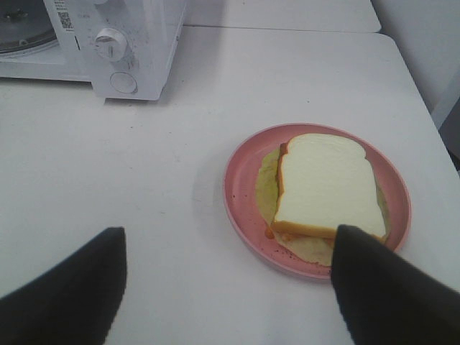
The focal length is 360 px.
[request] What's the left-right and up-down distance between where the gripper is pointing and the microwave oven, in mm?
[reply] left: 132; up: 44
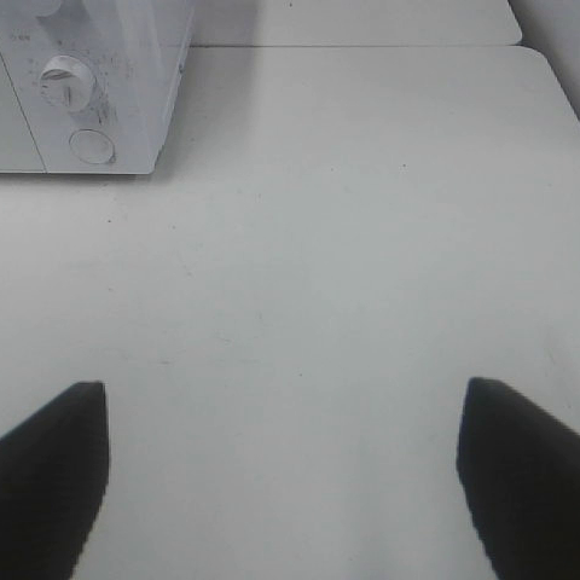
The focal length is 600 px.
[request] What's the left-right and up-down distance between where the gripper is pointing and the microwave oven, in mm?
[reply] left: 197; up: 36
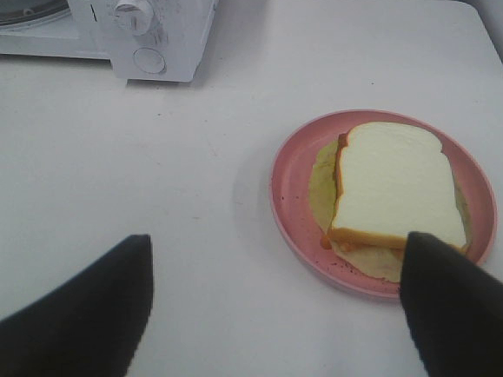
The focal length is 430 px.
[request] What's the left-right and up-down distance between where the gripper is pointing and the microwave oven, in mm?
[reply] left: 136; up: 44
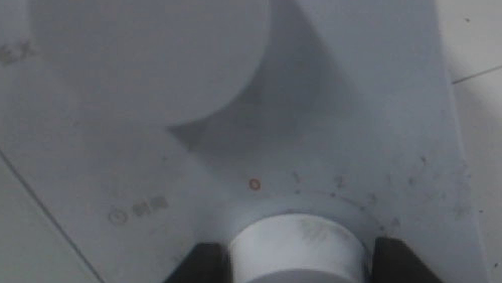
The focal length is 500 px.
[request] What's the left-right and up-down distance between where the gripper is pointing and the round button at (149, 15), in mm?
[reply] left: 24; up: 63
